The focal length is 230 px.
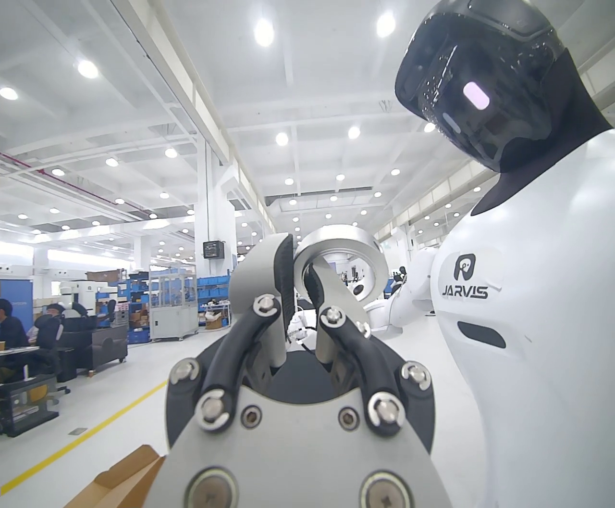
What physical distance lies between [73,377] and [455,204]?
11098mm

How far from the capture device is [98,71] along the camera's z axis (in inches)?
161.28

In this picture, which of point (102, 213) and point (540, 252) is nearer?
point (540, 252)

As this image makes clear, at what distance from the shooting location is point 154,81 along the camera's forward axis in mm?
4431

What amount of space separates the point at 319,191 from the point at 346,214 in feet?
5.075

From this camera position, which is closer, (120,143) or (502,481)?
(502,481)

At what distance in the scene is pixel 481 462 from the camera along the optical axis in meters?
1.263

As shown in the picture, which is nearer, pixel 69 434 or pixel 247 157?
pixel 69 434

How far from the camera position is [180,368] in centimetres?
7.4

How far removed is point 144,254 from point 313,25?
833.1 cm

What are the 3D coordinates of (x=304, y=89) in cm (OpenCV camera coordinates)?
(11.6, -383.0, 513.9)

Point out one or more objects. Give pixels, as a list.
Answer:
- big metal ring (369,249)

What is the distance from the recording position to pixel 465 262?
260mm

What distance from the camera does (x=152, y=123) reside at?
519.1cm

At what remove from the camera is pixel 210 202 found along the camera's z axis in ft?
20.683

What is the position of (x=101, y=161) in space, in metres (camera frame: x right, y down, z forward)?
(-5.486, -2.639, 6.049)

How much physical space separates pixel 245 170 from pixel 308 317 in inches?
305.39

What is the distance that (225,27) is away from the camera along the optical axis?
3970mm
